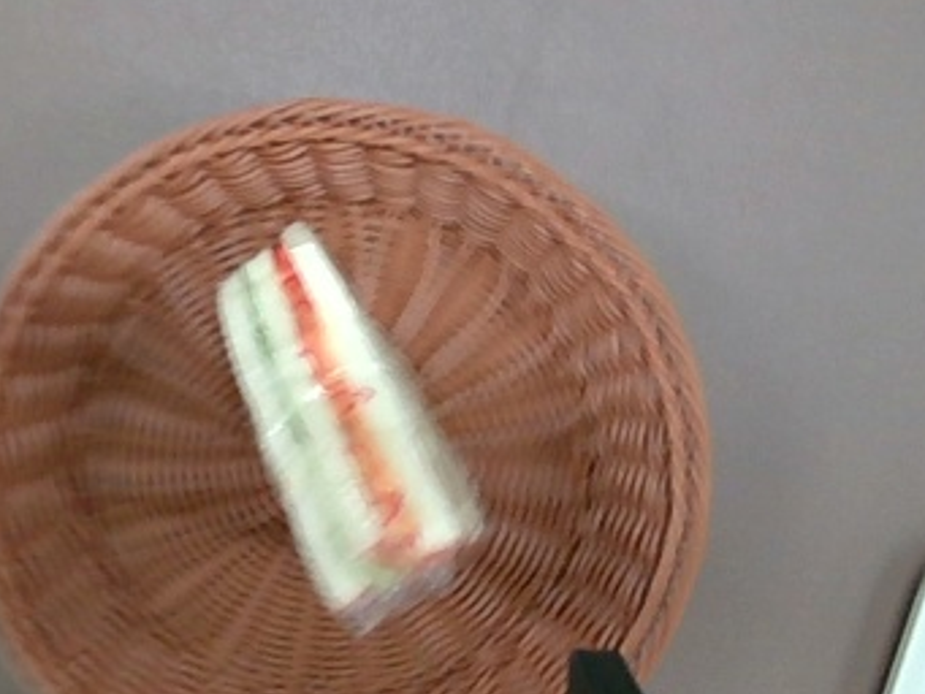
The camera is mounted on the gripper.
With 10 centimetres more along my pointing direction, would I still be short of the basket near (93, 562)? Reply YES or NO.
YES

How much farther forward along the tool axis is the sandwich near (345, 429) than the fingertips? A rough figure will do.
19 centimetres

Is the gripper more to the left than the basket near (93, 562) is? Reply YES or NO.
NO

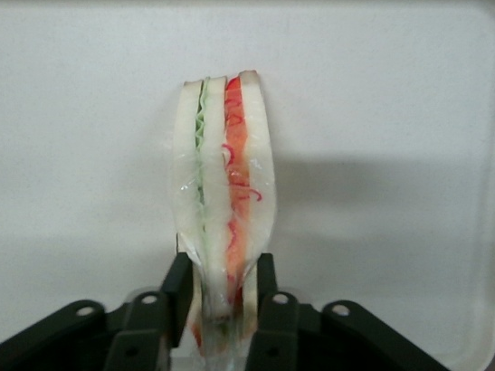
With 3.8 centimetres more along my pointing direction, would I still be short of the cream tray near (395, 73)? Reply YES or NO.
YES

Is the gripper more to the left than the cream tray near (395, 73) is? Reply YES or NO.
YES

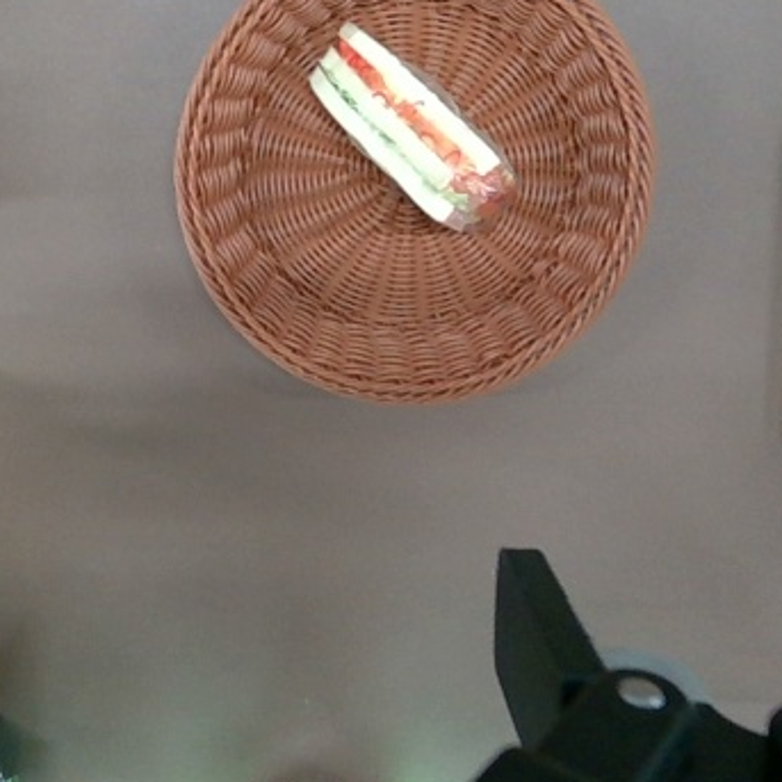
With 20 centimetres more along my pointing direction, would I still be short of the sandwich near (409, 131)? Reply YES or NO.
YES

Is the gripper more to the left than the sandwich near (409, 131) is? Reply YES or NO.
YES

